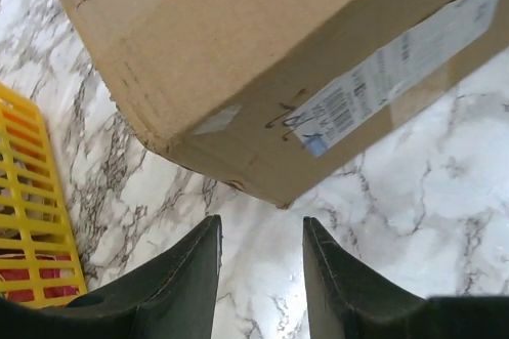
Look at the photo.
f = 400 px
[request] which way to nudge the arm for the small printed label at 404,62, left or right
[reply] I'd say right.
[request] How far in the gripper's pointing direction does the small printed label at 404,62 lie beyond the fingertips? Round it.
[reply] Approx. 4 inches.
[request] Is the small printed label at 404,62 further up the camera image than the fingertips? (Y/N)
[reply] Y.
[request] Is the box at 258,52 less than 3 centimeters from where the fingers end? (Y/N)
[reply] N.
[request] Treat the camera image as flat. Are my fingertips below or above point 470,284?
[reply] In the camera image, the fingertips are above point 470,284.
